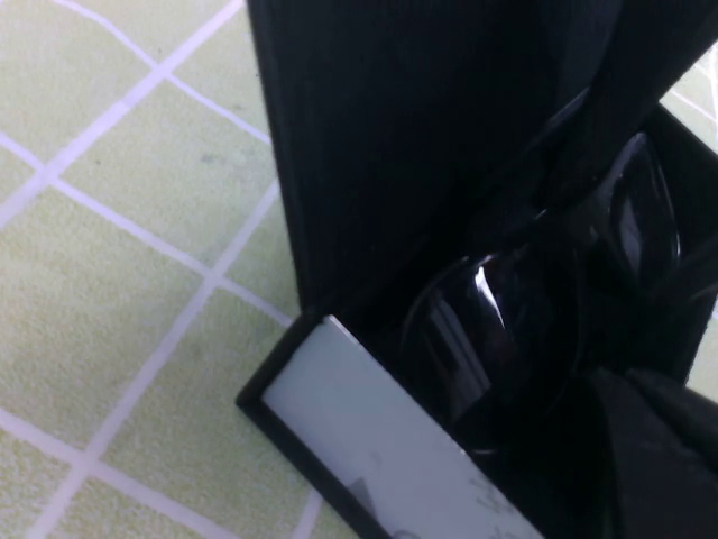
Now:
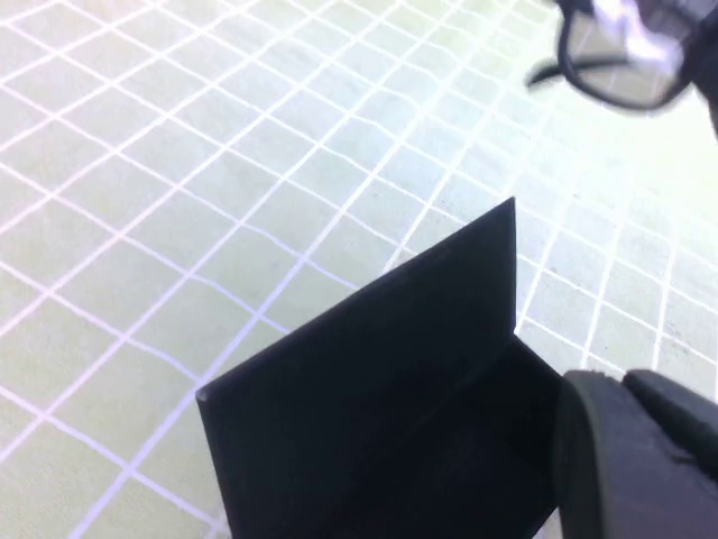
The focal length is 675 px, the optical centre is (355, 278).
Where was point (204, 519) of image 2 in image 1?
[190, 265]
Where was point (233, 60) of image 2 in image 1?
out of view
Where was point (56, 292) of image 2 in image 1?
out of view
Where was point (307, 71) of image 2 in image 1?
out of view
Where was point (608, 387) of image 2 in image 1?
on the gripper
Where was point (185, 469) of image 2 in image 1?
[149, 189]
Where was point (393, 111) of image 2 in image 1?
out of view
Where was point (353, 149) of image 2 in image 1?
out of view
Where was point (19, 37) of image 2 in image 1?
out of view
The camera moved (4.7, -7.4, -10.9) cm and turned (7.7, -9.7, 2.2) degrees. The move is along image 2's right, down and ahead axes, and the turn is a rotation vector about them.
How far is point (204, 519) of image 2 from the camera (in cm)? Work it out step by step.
Match in image 1: (190, 265)
Lens distortion: small
Corrected for the turn = (190, 265) rotated by (-7.7, 9.7, -2.2) degrees = (308, 359)
Shift in y = 359 - 519 = -160 px
Pixels from centre = 359 - 278 = 81 px
Depth = (focal length * move down - pixels from centre * move ahead) / shift = (675 * (-7.4) - 81 * (-10.9)) / (-160) = (-4995 - (-882.9)) / (-160) = -4112.1 / (-160) = 25.7 cm
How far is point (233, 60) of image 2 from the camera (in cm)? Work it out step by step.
Match in image 1: out of view, so can't triangulate
Depth ~ 49.6 cm
